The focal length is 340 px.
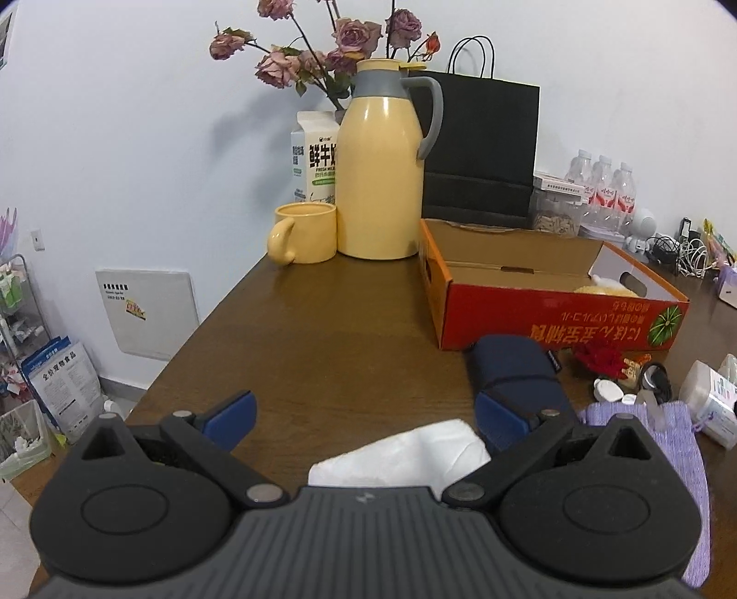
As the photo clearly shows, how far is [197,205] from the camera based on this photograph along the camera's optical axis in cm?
77.4

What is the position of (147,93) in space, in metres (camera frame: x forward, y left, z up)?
(0.632, 0.572, 0.560)

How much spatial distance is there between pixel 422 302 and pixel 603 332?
0.214 metres

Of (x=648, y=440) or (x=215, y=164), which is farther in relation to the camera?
(x=215, y=164)

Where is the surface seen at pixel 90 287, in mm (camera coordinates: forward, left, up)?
(927, 979, 72)

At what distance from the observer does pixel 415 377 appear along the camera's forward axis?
28.6 centimetres

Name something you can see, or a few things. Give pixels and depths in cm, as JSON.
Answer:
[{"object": "white wall", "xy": [137, 138], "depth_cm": 69.1}, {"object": "brown table", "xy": [332, 331], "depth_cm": 34.9}, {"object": "jug", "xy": [380, 170], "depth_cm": 46.0}]

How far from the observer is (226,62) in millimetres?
600

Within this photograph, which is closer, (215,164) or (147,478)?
(147,478)

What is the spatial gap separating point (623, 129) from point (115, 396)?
192.9 cm

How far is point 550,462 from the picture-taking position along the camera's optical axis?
0.245ft

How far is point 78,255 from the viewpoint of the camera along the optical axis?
2.864 feet

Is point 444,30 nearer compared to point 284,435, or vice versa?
point 284,435

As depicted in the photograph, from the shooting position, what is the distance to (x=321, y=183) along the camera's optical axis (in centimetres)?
55.6

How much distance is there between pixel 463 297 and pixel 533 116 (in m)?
0.462

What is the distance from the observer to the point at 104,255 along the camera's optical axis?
86.3 cm

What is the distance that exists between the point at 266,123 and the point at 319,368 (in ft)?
2.050

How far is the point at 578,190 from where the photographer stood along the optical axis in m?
0.526
